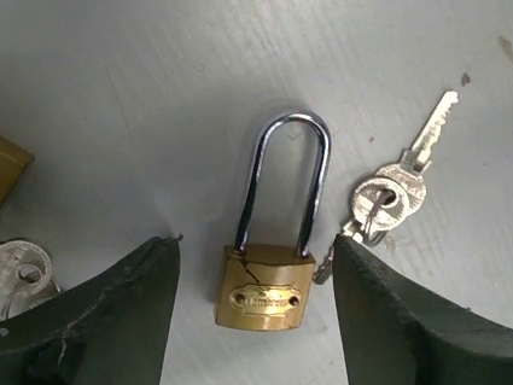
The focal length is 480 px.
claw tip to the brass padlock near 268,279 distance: 12 millimetres
